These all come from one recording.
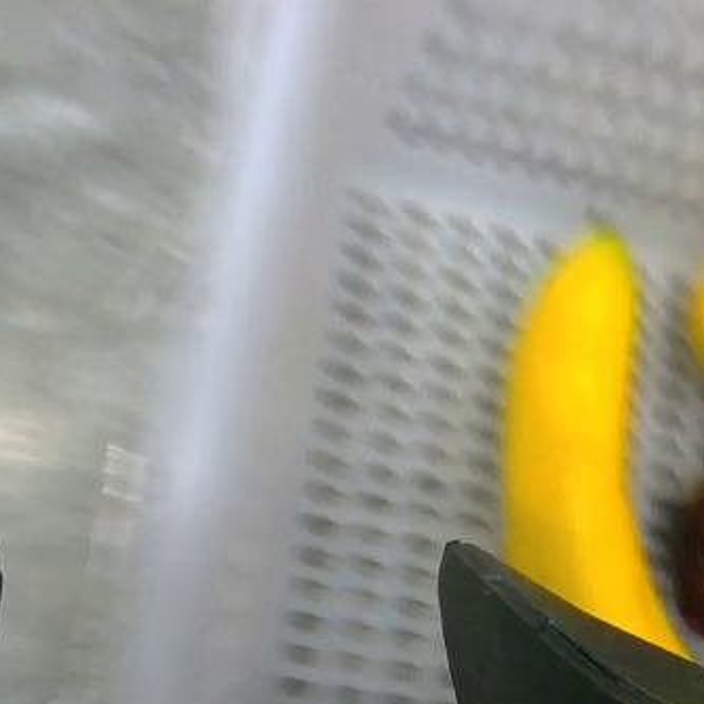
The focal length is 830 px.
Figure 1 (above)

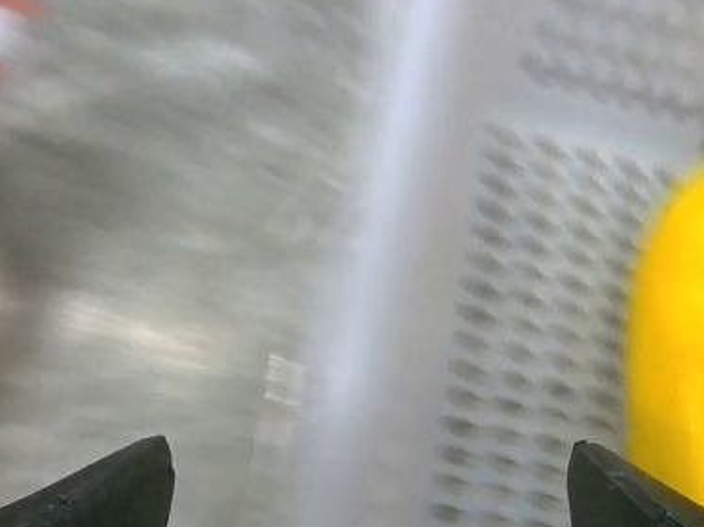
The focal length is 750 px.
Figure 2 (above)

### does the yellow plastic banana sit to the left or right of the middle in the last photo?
Right

